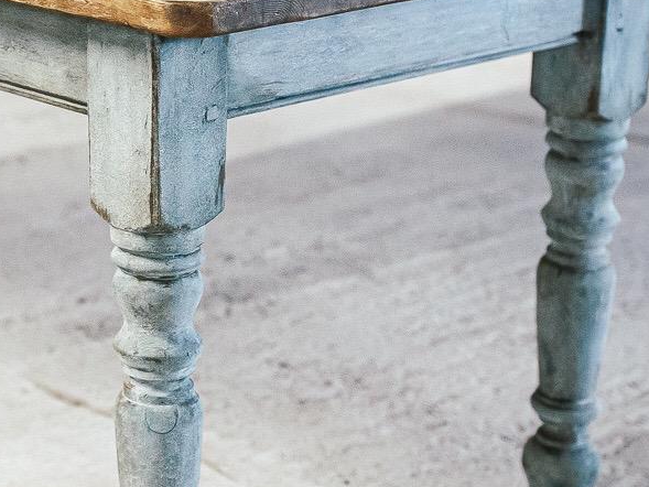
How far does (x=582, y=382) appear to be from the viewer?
2450 millimetres

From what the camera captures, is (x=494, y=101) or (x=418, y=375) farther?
(x=494, y=101)

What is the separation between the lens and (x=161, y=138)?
73.0 inches

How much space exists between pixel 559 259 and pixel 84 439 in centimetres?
73

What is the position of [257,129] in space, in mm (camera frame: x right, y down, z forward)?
(-145, -246, 4368)

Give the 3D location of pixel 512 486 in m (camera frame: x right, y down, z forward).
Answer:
(0.24, 0.31, 2.66)

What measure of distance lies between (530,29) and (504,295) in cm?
119

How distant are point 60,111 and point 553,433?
2320 mm

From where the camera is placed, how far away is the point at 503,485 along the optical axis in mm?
2664

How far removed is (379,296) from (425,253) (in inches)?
9.5

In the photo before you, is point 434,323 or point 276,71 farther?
point 434,323

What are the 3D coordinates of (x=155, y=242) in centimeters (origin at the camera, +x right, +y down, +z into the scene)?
(-16, 0, 192)

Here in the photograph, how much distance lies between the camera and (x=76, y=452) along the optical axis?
2.71 meters

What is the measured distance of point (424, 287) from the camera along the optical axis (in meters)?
3.37

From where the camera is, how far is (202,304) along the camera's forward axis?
3283mm

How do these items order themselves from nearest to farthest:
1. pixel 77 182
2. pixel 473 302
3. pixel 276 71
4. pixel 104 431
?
pixel 276 71
pixel 104 431
pixel 473 302
pixel 77 182

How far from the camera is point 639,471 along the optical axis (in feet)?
8.91

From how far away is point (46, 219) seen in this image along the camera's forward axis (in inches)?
146

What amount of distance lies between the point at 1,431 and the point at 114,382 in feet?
0.76

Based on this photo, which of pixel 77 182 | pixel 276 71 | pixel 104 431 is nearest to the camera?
pixel 276 71

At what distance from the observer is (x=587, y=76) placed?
2.28 meters

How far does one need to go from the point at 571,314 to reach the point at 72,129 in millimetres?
2106

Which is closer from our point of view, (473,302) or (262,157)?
(473,302)
